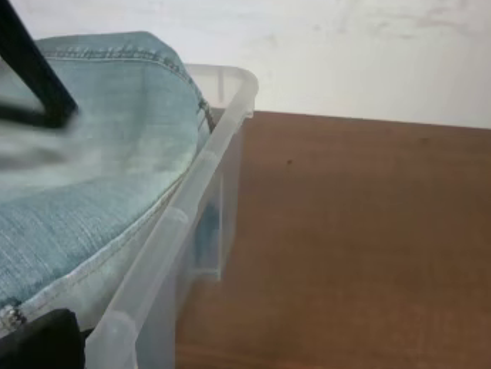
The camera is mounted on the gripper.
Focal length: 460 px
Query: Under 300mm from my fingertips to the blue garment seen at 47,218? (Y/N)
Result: Y
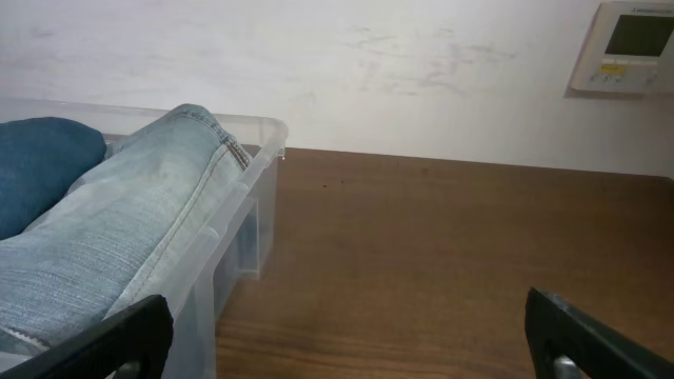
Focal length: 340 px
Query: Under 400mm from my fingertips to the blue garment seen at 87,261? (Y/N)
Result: Y
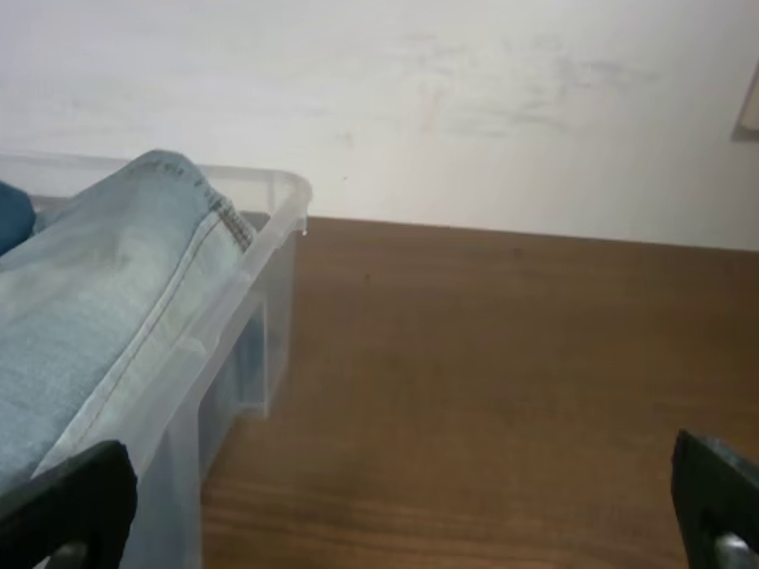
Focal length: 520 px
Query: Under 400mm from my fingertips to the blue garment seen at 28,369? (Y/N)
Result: Y
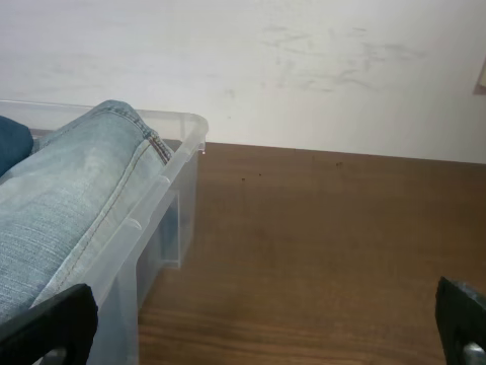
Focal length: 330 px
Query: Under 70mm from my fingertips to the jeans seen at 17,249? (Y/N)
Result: N
